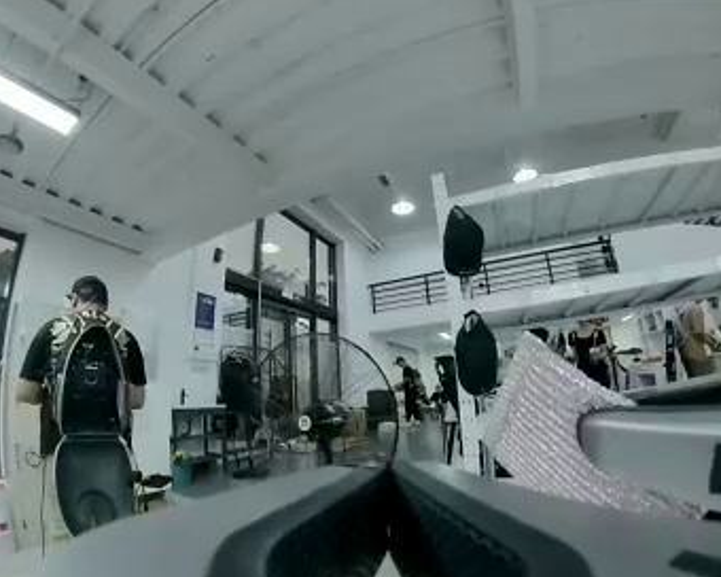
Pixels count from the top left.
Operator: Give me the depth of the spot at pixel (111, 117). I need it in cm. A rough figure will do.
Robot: around 174 cm
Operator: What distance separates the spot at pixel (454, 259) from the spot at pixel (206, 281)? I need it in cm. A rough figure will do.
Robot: around 375 cm
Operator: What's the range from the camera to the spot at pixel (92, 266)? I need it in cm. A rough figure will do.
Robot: around 270 cm
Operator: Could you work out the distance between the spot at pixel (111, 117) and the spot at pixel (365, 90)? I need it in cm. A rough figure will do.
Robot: around 170 cm
